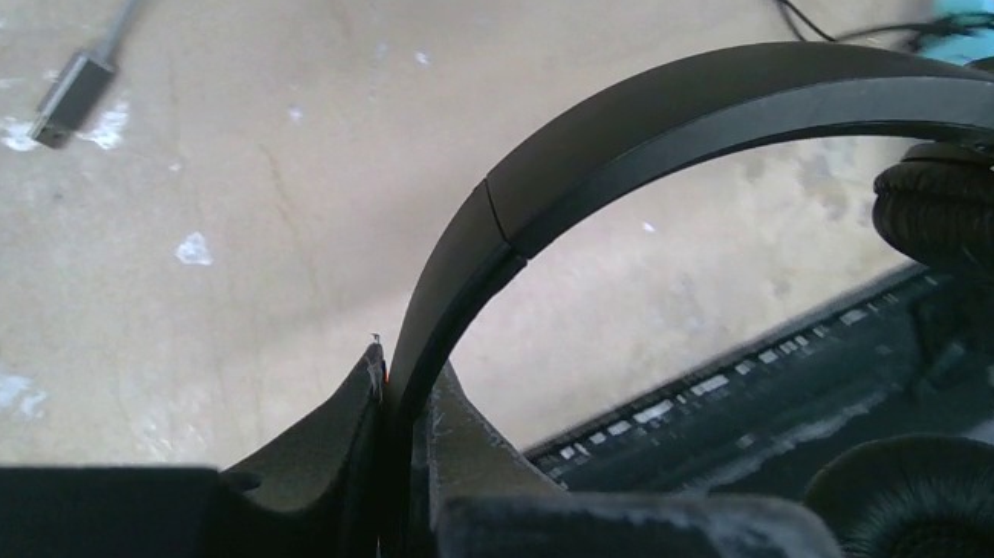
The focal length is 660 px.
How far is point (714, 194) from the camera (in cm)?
40.0
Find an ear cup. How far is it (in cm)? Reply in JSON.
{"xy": [988, 225], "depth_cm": 10.2}
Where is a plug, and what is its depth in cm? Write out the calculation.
Location: (87, 74)
Opposite edges: (42, 143), (98, 59)
Apparent span = √((98 - 42)² + (143 - 59)²) = 101 px
Real span ≈ 4.6 cm
Depth = focal length × real span / apparent span = 660 × 4.6 / 101 = 30.1 cm
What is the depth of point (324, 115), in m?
0.34
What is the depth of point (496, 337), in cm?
37.6
